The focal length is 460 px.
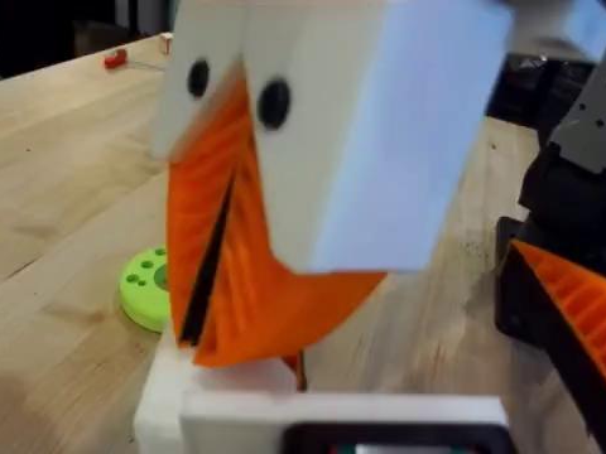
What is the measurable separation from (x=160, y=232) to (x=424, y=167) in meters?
0.378

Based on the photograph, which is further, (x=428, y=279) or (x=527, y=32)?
(x=428, y=279)

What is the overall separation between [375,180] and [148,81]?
73.6 centimetres

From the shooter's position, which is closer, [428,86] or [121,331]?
[428,86]

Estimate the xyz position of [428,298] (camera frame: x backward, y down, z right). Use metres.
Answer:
(-0.435, 0.067, 0.118)

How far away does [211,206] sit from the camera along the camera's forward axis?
0.484 feet

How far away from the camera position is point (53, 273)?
1.225 ft

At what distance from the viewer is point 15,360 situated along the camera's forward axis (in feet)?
0.998

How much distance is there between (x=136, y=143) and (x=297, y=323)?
0.517 m

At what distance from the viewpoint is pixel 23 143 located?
528 millimetres

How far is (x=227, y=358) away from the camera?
0.114 m

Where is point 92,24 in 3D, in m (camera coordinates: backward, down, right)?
(-2.285, -1.012, -1.051)

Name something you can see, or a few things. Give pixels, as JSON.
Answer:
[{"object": "white holder", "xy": [273, 406]}]

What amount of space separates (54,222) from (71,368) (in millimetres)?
172

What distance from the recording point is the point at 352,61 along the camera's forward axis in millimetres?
88

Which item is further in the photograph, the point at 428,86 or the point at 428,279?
the point at 428,279

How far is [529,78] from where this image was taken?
67.29 inches

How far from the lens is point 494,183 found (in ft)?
2.204
